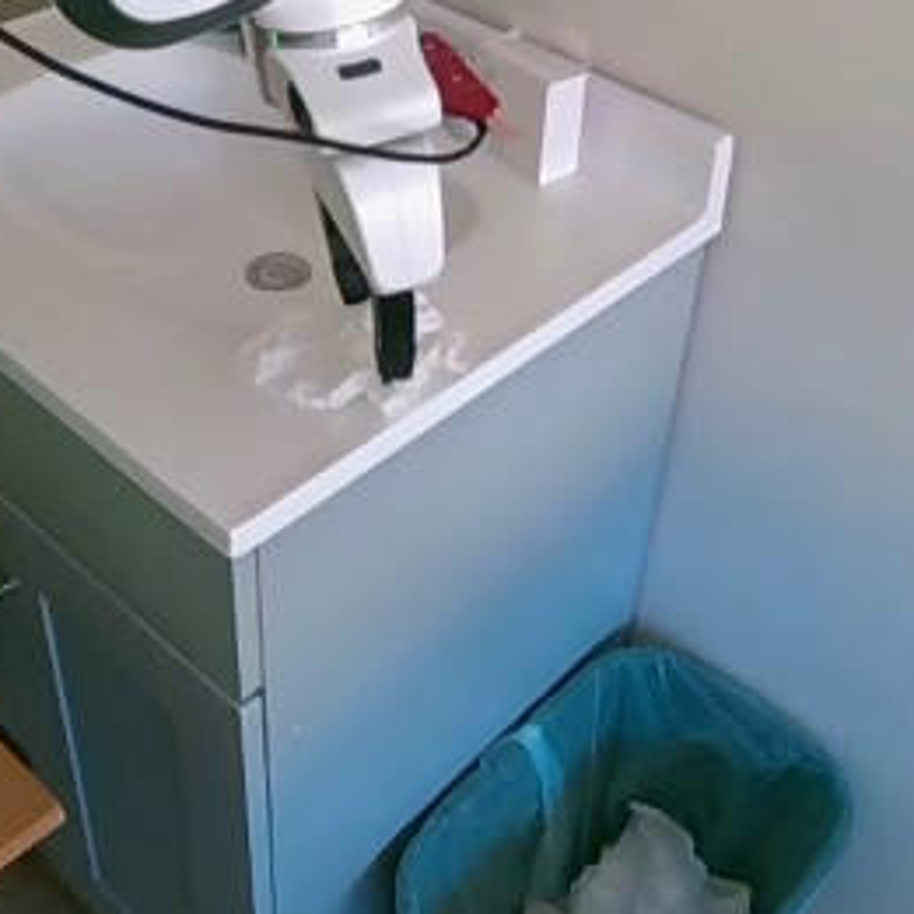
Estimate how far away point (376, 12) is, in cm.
67.4
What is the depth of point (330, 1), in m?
0.664
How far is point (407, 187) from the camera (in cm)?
66.7
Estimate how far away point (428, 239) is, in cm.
68.2
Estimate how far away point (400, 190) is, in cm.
66.6
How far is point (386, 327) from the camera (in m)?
0.757
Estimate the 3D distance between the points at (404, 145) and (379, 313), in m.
0.117
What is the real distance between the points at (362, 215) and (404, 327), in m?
0.114
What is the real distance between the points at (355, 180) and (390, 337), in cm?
13.2
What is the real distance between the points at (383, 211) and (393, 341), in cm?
12.0
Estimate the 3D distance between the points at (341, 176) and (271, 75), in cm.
7.0
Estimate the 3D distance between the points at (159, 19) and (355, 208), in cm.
12.7
